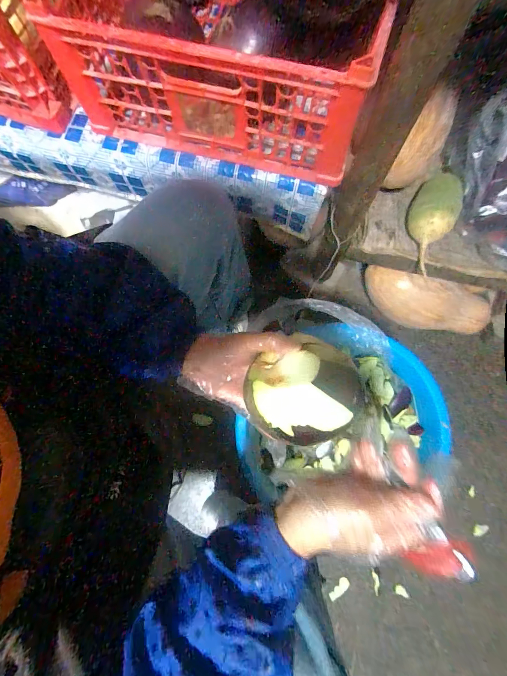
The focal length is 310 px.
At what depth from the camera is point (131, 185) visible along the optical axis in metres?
0.48

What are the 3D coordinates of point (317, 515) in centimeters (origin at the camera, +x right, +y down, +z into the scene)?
(5.3, 14.7, 25.7)

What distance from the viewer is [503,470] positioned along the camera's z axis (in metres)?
0.75

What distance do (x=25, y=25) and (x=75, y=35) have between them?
9.2 centimetres

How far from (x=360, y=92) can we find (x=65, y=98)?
39.5 cm

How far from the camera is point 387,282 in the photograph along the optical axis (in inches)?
27.93

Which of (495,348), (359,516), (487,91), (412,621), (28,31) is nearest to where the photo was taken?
(359,516)

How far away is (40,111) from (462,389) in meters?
1.01

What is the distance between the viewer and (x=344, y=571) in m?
0.75

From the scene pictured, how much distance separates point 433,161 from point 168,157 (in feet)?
1.41

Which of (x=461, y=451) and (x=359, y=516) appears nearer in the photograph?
(x=359, y=516)

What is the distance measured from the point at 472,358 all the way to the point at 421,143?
564mm

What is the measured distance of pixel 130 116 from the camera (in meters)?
0.41

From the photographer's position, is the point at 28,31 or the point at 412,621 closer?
the point at 28,31

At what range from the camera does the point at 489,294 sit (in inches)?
29.18

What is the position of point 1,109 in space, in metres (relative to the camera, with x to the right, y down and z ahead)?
(-0.355, -0.322, 0.438)

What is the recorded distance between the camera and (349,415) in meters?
0.27

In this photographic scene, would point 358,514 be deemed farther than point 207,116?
No

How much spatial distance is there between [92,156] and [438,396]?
2.127 feet

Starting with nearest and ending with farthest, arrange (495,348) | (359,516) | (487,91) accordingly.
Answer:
(359,516) → (487,91) → (495,348)

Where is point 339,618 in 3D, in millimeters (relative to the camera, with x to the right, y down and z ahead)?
(193, 625, 695)

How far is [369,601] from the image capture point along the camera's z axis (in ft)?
2.32

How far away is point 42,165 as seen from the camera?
47.5 cm
